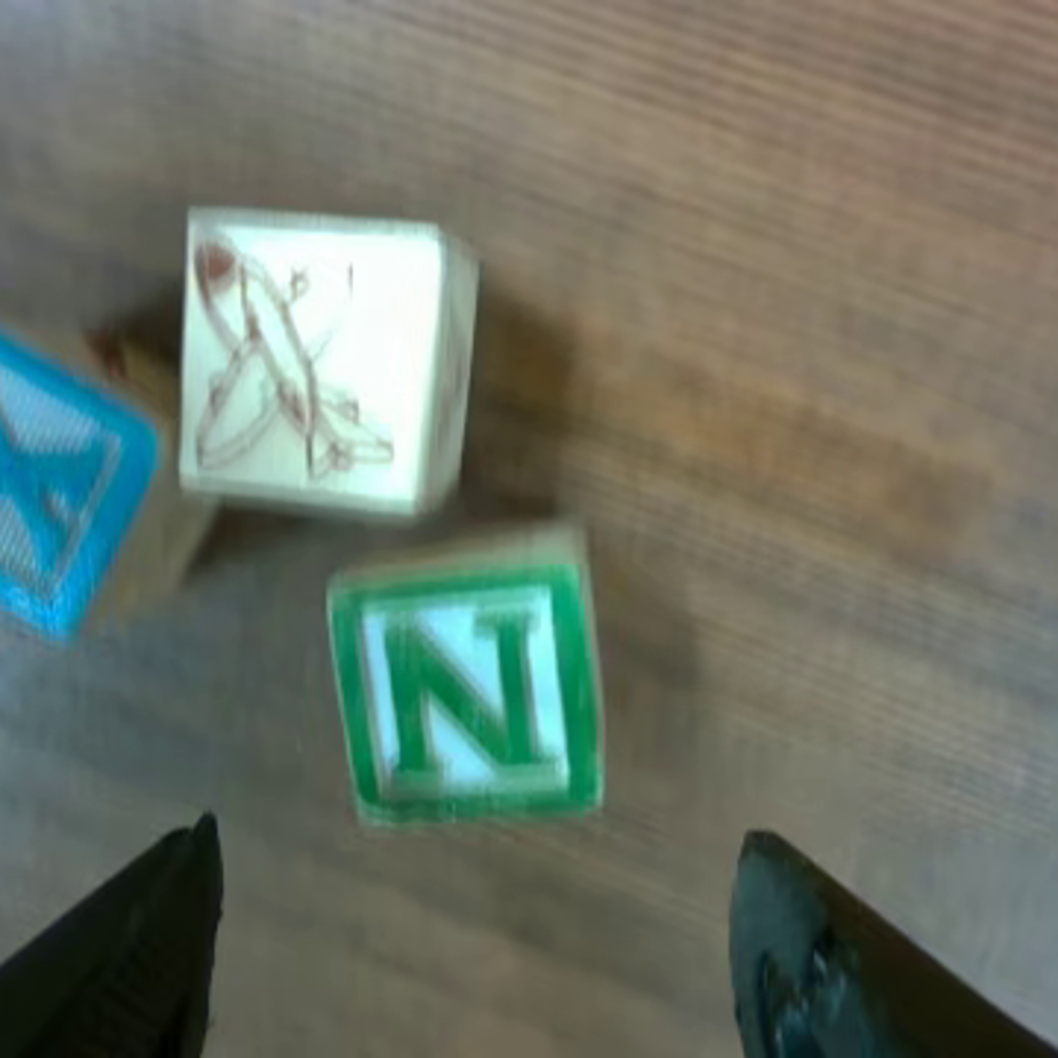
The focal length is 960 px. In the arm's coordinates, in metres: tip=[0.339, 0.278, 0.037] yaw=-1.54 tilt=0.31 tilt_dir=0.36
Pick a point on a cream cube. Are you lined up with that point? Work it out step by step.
Cream cube: at (330, 298)
Going straight down, the gripper lands at: (489, 805)
Gap right in the image ≈ -0.018 m
Gap up in the image ≈ 0.058 m
Image right, in the arm's axes = (cos(yaw), sin(yaw)) = (cos(-1.54), sin(-1.54)) = (0.031, -1.000)
Image up, in the arm's axes = (-sin(yaw), cos(yaw)) = (1.000, 0.031)
Move = gap right × image right + gap up × image up = -0.018 × (0.031, -1.000) + 0.058 × (1.000, 0.031) = (0.057, 0.020) m
New position = tip + move = (0.339, 0.278) + (0.057, 0.020) = (0.396, 0.298) m
Length of the move = √(0.057² + 0.020²) = 0.060 m
Lined up (within 0.02 m)? 0.060 ≥ 0.02, so no
